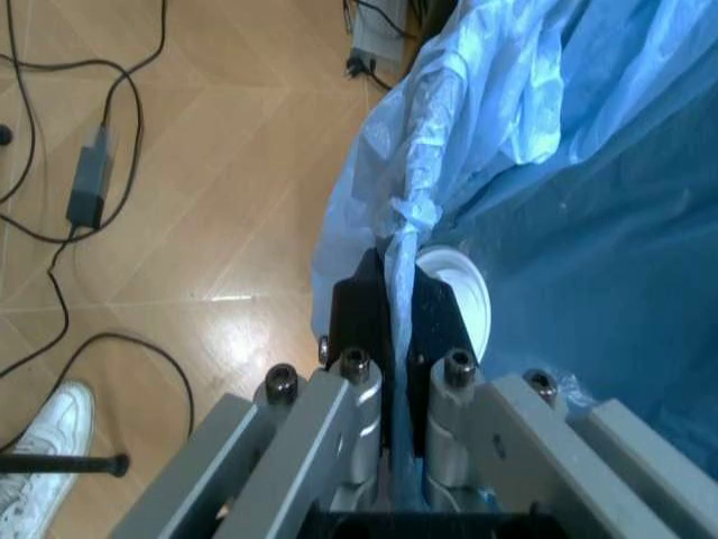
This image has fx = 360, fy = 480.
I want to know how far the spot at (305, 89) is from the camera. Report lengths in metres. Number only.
0.926
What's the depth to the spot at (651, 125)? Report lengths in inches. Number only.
7.0
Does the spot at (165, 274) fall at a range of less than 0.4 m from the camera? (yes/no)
No.
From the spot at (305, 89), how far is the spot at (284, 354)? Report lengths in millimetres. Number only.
502
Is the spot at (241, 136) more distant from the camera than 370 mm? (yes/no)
Yes.
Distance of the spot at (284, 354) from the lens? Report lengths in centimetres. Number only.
80.8
